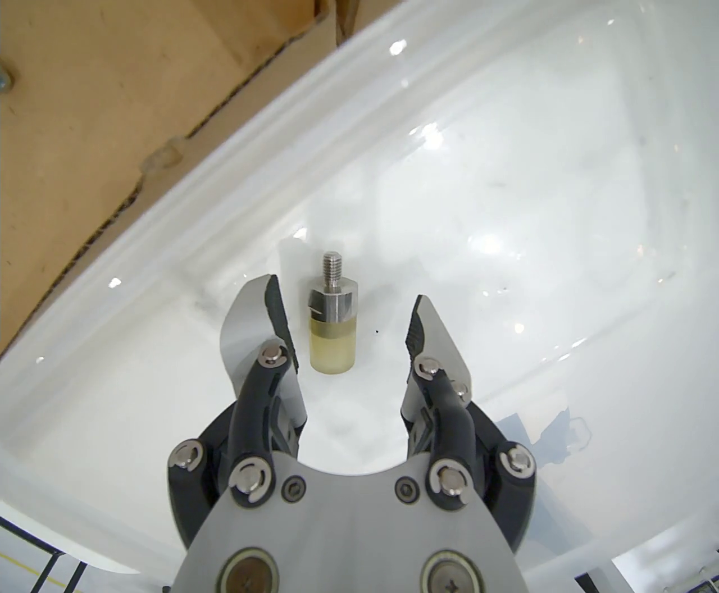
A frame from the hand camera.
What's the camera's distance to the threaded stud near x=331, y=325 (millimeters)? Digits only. 126
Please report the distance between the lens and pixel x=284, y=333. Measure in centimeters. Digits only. 10.6
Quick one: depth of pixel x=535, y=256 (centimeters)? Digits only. 14.4
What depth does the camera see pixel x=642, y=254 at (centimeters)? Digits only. 14.8
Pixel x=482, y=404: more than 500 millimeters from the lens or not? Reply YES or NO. NO
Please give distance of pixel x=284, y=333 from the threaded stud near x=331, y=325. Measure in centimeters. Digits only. 2.7
